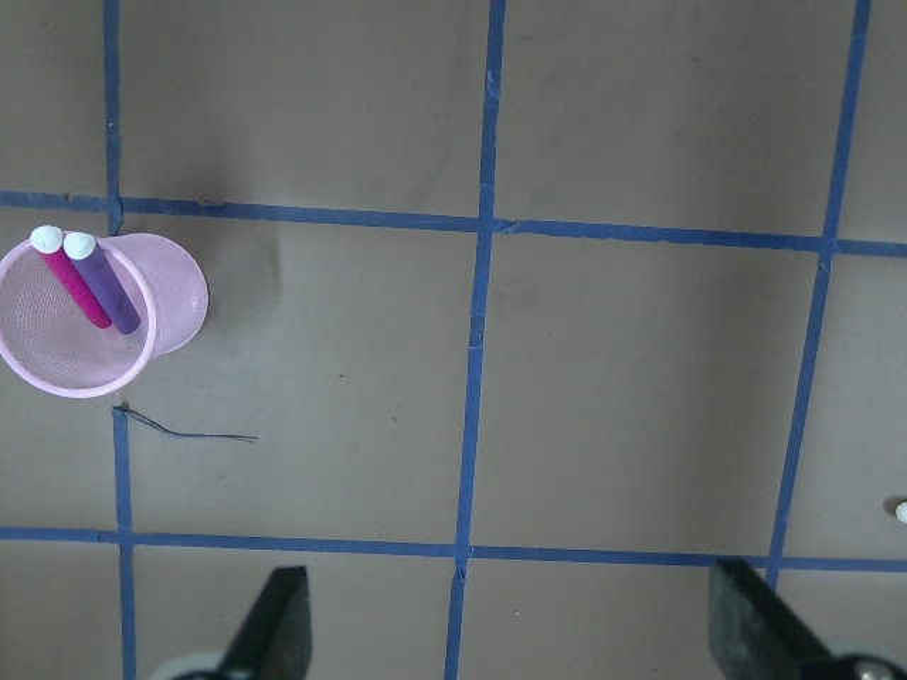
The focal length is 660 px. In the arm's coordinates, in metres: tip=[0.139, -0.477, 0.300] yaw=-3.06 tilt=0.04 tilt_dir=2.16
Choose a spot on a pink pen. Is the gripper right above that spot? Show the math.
Pink pen: pixel (46, 240)
Where the gripper would land: (465, 365)
Offset right in the picture ≈ -0.210 m
Offset up in the picture ≈ 0.090 m
Picture right, in the arm's axes = (cos(yaw), sin(yaw)) = (cos(-3.06), sin(-3.06)) = (-0.997, -0.082)
Picture up, in the arm's axes = (-sin(yaw), cos(yaw)) = (0.082, -0.997)
Move = offset right · picture right + offset up · picture up = -0.210 · (-0.997, -0.082) + 0.090 · (0.082, -0.997) = (0.217, -0.073) m
Goal = tip + move = (0.139, -0.477) + (0.217, -0.073) = (0.356, -0.550) m
Length of the move = √(0.217² + (-0.073)²) = 0.229 m
Lined up (within 0.02 m)? 0.229 ≥ 0.02, so no
